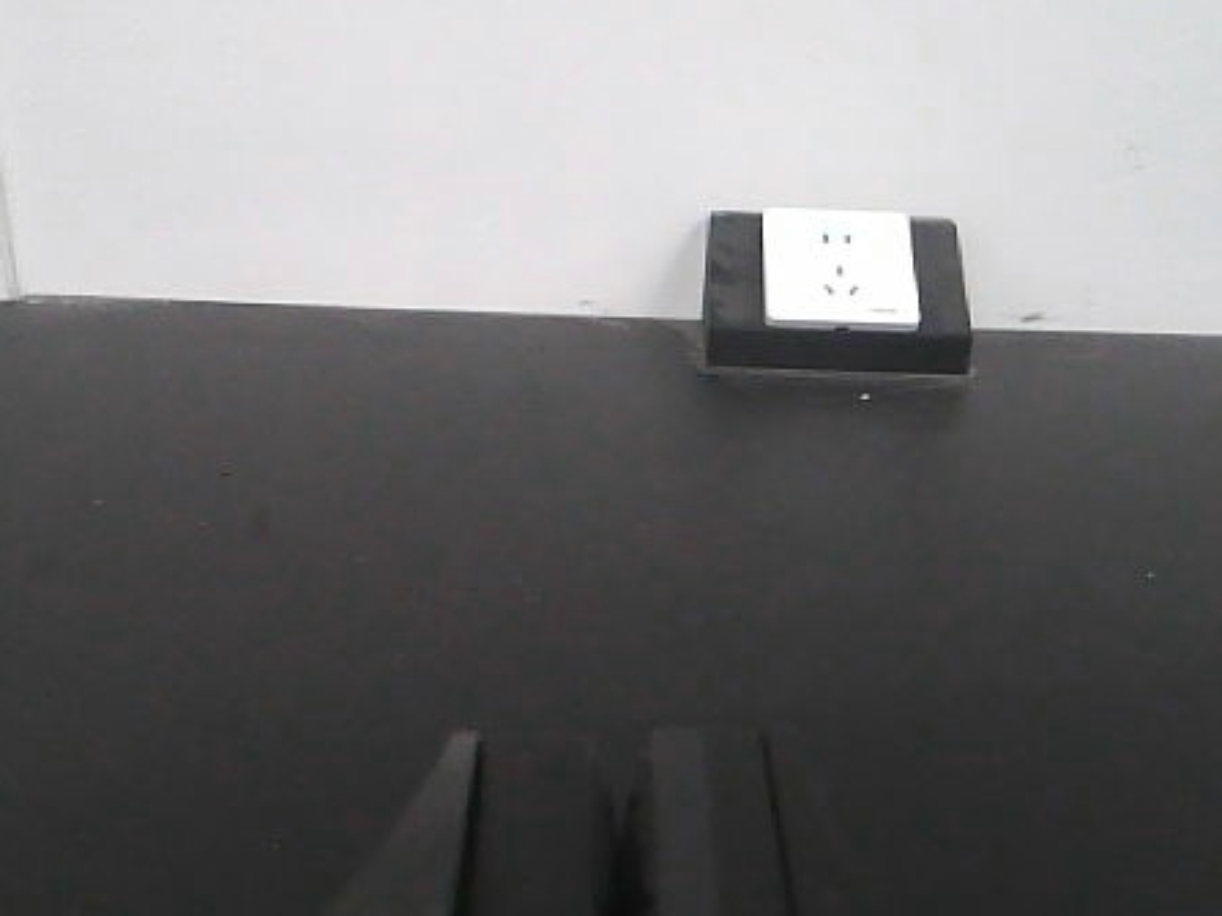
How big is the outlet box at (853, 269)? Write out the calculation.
Physical size ≈ 8.5 cm
Edges: (764, 269), (914, 269)
Size in pixels = 914 - 764 = 150 px
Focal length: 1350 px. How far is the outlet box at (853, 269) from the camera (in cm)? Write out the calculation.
Distance from the camera = focal length · physical size / size in pixels = 1350 · 8.5 / 150 = 76.5 cm
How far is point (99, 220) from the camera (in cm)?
81.3
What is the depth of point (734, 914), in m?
0.092
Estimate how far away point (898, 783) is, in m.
0.411
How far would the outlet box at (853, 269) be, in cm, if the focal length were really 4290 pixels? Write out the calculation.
Distance from the camera = focal length · physical size / size in pixels = 4290 · 8.5 / 150 = 243.1 cm
